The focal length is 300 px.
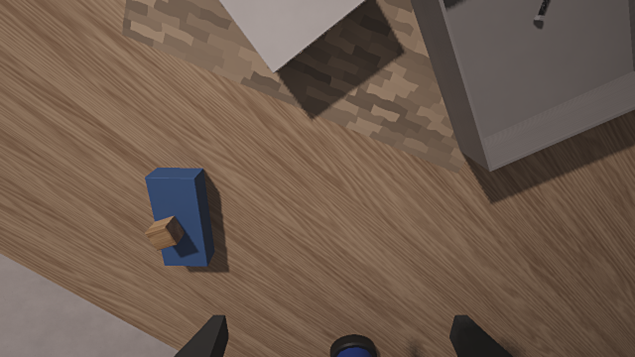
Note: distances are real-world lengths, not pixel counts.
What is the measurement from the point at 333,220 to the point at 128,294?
1.260 feet

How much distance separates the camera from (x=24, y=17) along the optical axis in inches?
13.82

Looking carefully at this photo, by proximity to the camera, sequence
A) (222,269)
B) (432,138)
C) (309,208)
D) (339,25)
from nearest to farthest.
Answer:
(339,25) < (432,138) < (309,208) < (222,269)

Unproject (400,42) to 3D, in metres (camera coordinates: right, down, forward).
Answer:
(0.102, -0.167, 0.368)

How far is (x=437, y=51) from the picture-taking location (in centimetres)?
34.2

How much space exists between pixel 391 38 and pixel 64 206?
1.721ft

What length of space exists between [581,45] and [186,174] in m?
0.531

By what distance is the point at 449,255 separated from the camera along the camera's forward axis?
0.500 meters

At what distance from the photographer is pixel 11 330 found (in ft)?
1.416

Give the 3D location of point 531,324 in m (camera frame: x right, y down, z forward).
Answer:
(0.406, 0.278, 0.569)

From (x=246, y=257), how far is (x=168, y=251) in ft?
0.387

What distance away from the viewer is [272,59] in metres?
0.313

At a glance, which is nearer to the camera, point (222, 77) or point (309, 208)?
point (222, 77)

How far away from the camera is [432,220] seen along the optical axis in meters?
0.472

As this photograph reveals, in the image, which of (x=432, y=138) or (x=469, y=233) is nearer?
(x=432, y=138)

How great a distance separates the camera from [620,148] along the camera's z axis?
1.404 ft

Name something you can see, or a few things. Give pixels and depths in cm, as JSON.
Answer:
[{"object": "box", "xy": [187, 208], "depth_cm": 41.5}, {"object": "bolt", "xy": [542, 11], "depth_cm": 34.8}, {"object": "block", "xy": [165, 233], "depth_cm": 39.5}, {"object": "bin", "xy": [528, 70], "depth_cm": 38.1}]

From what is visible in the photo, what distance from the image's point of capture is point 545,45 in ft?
1.210
